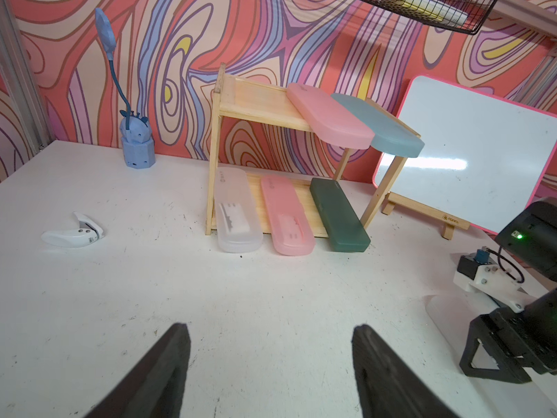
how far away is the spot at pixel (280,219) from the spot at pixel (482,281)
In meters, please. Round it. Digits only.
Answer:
0.32
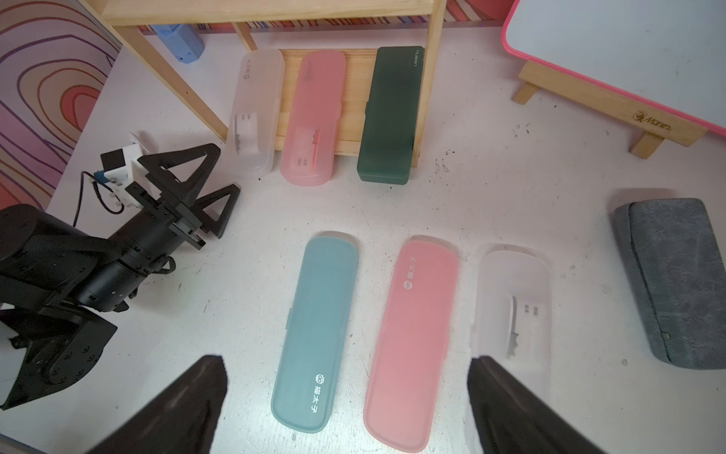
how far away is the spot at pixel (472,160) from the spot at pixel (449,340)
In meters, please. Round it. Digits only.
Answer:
0.23
